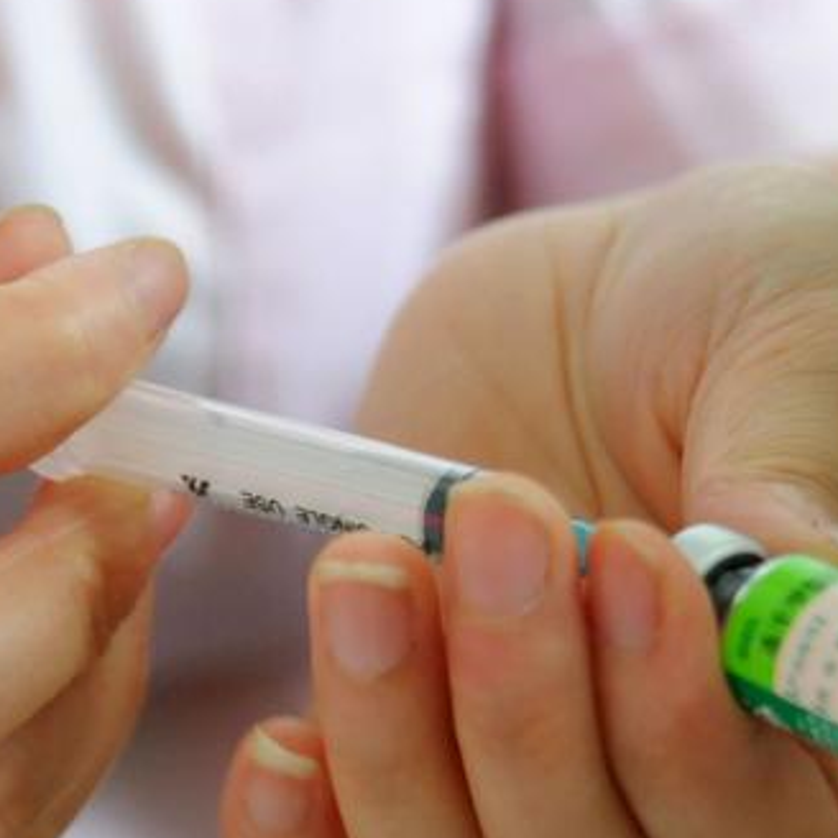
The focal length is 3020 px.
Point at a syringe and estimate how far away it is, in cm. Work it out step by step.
Location: (264, 463)
Endpoints: (75, 433), (586, 530)
Span in the image = sqrt((586 - 75)^2 + (530 - 433)^2) = 520 px
Physical span: about 5.7 cm
Depth = focal length * physical span / span in the image = 3020 * 5.7 / 520 = 33.1 cm
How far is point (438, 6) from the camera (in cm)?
41.8
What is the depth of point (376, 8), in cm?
41.1
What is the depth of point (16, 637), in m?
0.32
